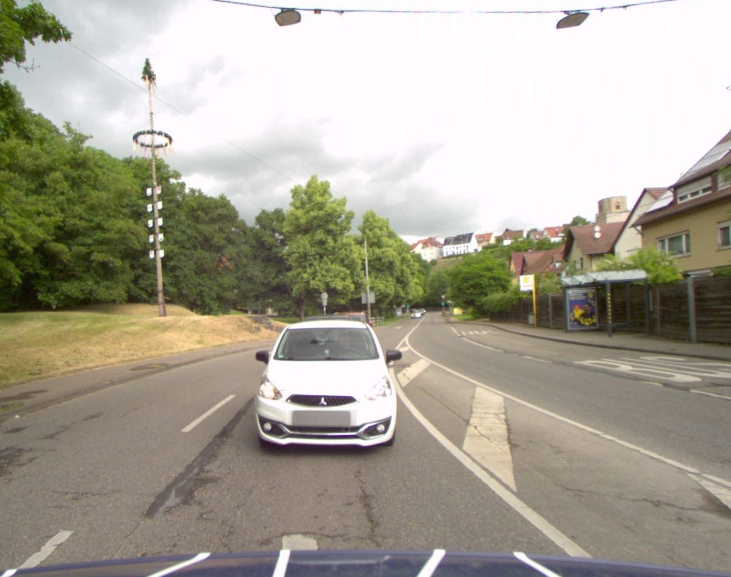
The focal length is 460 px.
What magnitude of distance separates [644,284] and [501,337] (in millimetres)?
7775

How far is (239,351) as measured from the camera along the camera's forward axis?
19.3m

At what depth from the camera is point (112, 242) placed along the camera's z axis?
131ft

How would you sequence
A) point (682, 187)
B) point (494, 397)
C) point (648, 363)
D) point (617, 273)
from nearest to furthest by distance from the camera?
point (494, 397), point (648, 363), point (617, 273), point (682, 187)

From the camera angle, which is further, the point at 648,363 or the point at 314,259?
the point at 314,259

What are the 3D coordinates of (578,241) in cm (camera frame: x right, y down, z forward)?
(2322, -512, 5774)

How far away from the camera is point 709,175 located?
29.8 meters

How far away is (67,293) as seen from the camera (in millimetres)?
32688

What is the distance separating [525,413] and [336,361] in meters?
3.28

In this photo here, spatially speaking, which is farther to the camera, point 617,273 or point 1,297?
point 1,297

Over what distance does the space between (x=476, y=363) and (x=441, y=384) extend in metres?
4.74

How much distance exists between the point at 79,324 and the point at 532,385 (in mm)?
23360

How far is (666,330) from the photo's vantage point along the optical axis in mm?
18998

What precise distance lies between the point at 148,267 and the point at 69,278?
29.7ft

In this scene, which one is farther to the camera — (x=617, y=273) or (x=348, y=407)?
(x=617, y=273)

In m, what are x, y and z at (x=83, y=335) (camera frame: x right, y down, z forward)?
(-13.16, 2.11, 19.09)

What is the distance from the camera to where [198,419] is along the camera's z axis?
279 inches

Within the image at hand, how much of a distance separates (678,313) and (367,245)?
127ft

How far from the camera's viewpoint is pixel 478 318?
5268cm

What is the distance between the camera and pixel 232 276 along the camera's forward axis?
195ft

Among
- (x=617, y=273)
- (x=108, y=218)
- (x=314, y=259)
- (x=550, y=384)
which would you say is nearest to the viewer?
(x=550, y=384)

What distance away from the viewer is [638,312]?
72.2ft

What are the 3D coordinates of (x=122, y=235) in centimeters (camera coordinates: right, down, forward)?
(-1989, -435, 3450)
